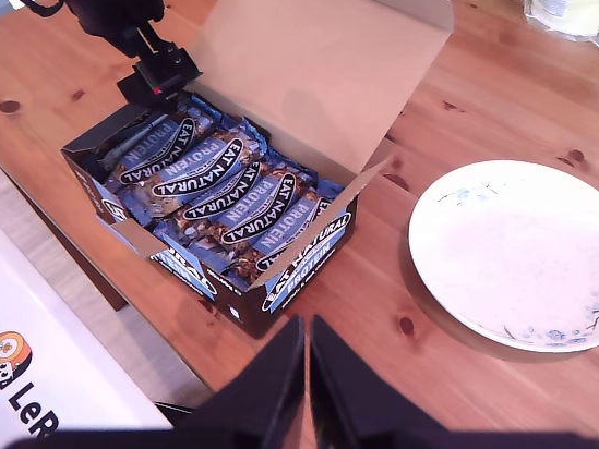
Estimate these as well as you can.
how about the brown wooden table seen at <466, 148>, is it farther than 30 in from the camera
no
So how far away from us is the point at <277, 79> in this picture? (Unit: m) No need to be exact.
0.46 m
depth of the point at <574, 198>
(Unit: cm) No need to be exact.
46 cm
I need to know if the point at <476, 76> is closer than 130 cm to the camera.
yes
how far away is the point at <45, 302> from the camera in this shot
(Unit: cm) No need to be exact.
43 cm
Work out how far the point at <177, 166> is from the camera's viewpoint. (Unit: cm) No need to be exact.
45 cm
